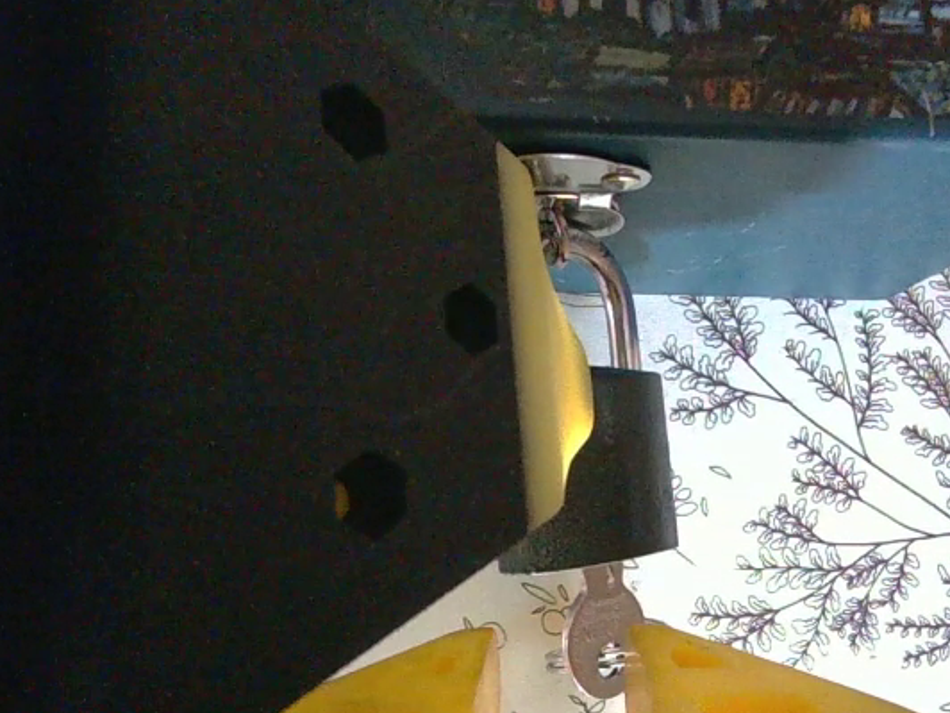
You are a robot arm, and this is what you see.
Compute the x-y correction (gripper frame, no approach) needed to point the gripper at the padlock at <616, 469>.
Aligning the claw with the padlock at <616, 469> in the gripper's frame takes 0.8 centimeters to the right and 2.1 centimeters up.
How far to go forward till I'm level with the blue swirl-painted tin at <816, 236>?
The blue swirl-painted tin at <816, 236> lies ahead of the gripper tips, along the gripper axis, by 4.3 centimeters.
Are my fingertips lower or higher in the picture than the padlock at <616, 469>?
In the picture, the fingertips appear lower than the padlock at <616, 469>.
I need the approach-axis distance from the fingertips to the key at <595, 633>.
The gripper's remaining advance to be level with the key at <595, 633> is 1.2 centimeters.
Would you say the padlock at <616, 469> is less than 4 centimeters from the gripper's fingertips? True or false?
true
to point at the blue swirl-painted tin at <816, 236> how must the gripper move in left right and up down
To center the blue swirl-painted tin at <816, 236> on the tool axis, the gripper moves 4.1 centimeters to the right and 4.8 centimeters up.
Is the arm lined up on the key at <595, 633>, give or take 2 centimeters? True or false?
true
